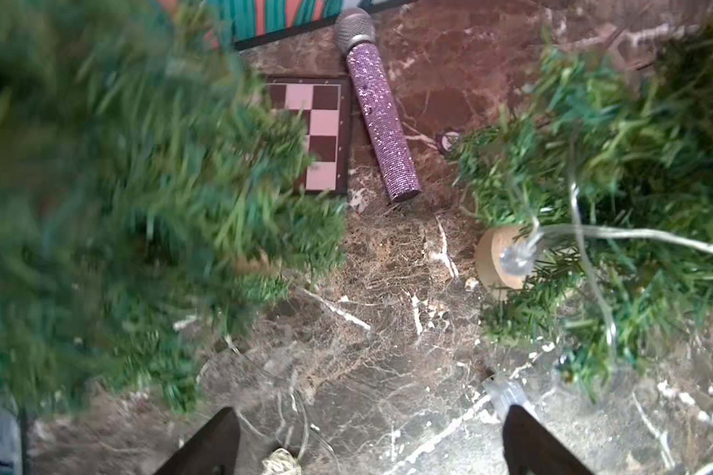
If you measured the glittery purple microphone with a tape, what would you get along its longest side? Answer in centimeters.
Roughly 23.1 cm.
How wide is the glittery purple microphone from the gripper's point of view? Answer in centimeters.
Roughly 3.9 cm.
